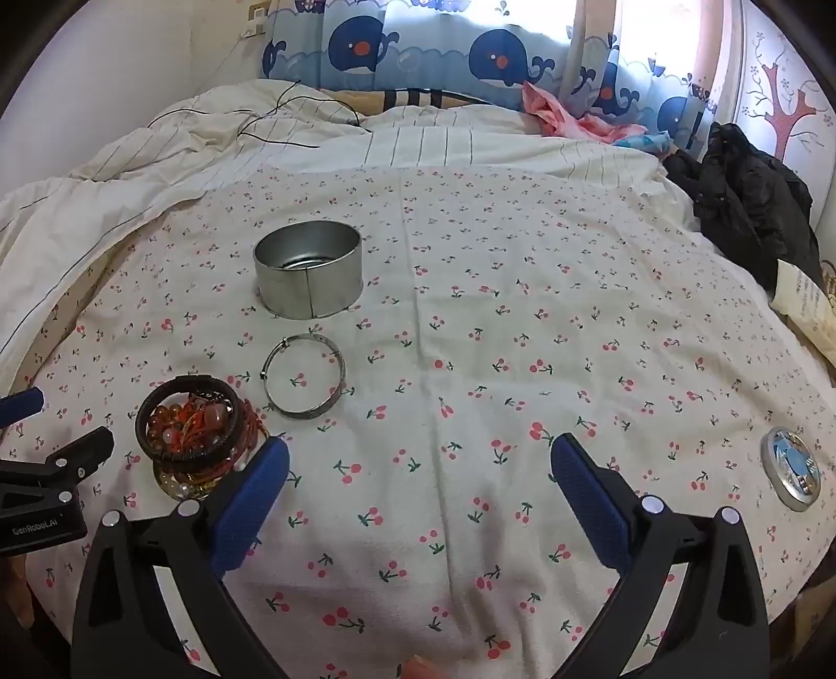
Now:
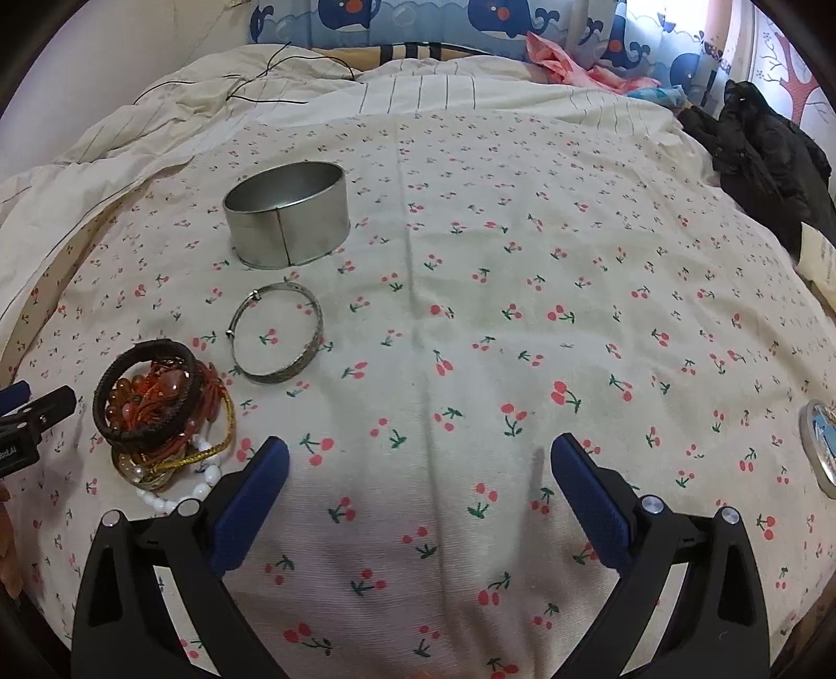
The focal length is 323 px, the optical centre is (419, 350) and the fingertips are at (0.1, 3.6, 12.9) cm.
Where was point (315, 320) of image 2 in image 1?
[338, 368]
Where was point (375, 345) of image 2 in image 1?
[390, 392]
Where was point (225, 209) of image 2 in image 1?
[256, 261]
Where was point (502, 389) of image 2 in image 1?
[492, 428]
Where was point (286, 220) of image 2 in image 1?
[311, 279]
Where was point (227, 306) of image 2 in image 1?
[258, 350]
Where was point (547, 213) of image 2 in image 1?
[533, 277]
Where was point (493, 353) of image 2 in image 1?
[485, 399]
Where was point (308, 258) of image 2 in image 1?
[328, 312]
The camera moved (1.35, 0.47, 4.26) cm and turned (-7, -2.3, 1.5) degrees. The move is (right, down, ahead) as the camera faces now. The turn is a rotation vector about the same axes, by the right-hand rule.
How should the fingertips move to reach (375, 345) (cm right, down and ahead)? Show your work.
In image 1: (390, 392)
Lens distortion: small
Without the rotation = (390, 392) rotated by (7, 2.3, -1.5) degrees = (404, 353)
Disparity in x = 404 - 375 = 29 px
Pixels from centre = 404 - 419 = -15 px
Depth = (focal length * move right - pixels from centre * move ahead) / disparity = (323 * 1.35 - (-15) * 4.26) / 29 = (436.05 - (-63.9)) / 29 = 499.95 / 29 = 17.2 cm
Right of the camera = (x - centre x) * depth / focal length = (375 - 419) * 17.2 / 323 = -2.3 cm
Down from the camera = (y - centre y) * depth / focal length = (345 - 350) * 17.2 / 323 = -0.3 cm
From the fingertips = (right, down, depth) - fingertips = (-2.3, -0.3, 17.2) - (0.1, 3.6, 12.9) = (-2.4, -3.9, 4.3) cm
Is that point where the fingertips would close? no
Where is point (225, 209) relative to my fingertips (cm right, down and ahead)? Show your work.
In image 1: (256, 261)
Lens distortion: too large to triangulate
Depth ≈ 18.3 cm
Right of the camera ≈ -13.7 cm
Down from the camera ≈ -10.0 cm
From the fingertips = (right, down, depth) - fingertips = (-13.7, -10.0, 18.3) - (0.1, 3.6, 12.9) = (-13.8, -13.6, 5.4) cm
Is that point where the fingertips would close? no
